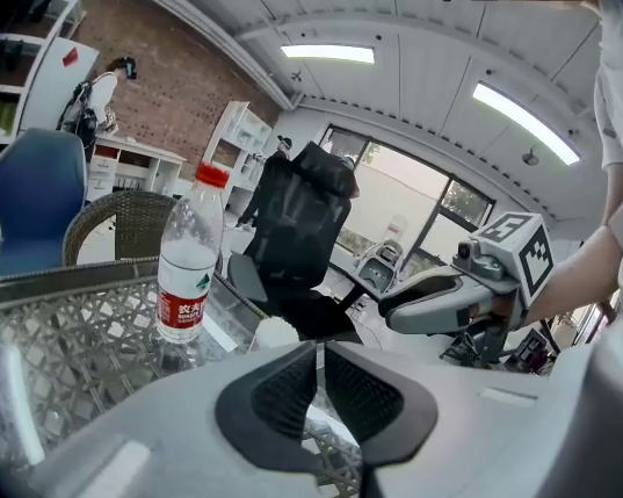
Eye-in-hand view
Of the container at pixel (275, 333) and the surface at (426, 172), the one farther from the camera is the surface at (426, 172).
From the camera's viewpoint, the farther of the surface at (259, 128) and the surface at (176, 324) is the surface at (259, 128).
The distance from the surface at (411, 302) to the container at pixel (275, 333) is 0.16 m.
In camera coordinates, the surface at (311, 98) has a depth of 3.06 m.
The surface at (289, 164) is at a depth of 0.73 m.
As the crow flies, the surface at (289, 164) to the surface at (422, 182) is 3.01 m.
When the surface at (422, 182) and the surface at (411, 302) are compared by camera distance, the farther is the surface at (422, 182).
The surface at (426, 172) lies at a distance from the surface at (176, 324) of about 3.68 m.
